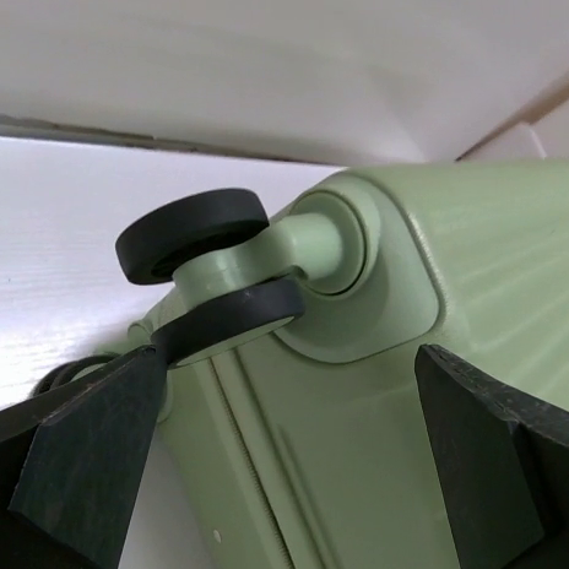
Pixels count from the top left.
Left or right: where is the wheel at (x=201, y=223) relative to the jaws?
Left.
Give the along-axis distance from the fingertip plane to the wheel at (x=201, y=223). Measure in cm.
2.8 centimetres.
